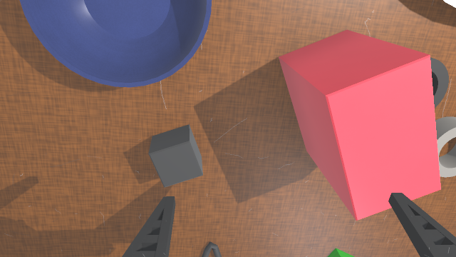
How far ahead of your fingertips is the box at <366, 118>, counting only the way the gripper faces?
Answer: ~4.6 cm
How far must the end effector move forward until its tips are level with the roll of tape at <443, 136>?
Answer: ~12.0 cm
How much do the fingers need to go left or right to get in line with the box at <366, 118>?
Answer: 5.1 cm right
distance from camera to the block at <176, 155>?
Answer: ~23.2 cm
How much do the fingers need to go left or right to get in line with the roll of tape at <443, 136>?
Answer: 16.1 cm right
What distance separates the spot at <401, 130> from the camera?
Answer: ~17.3 cm
What is the remaining forward travel for the fingers to reach the spot at <334, 228>?
Answer: ~11.6 cm
Tell me the sideways distance I'd have to cover to line up with the block at <176, 155>.
Answer: 5.8 cm left
